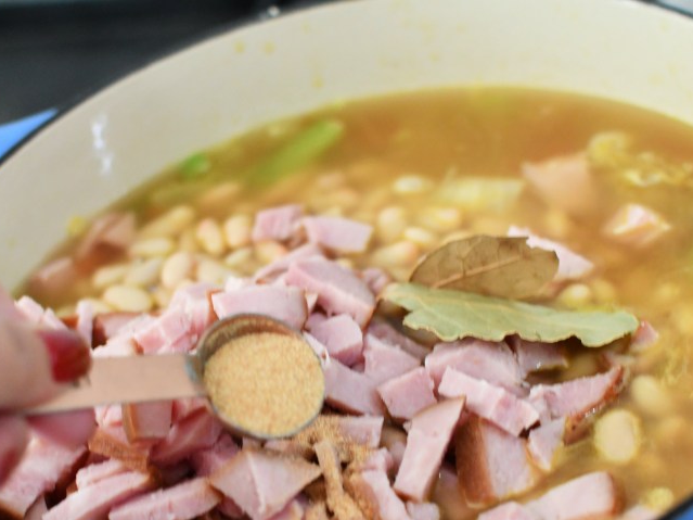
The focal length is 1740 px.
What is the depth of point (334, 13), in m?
0.585
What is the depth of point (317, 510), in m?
0.437
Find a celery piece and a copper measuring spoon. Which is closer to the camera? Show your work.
Celery piece: pixel (297, 151), depth: about 59.8 cm
Copper measuring spoon: pixel (168, 373), depth: about 41.4 cm
Comparison: 41.4 < 59.8
Closer: copper measuring spoon
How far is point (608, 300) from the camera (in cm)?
50.2
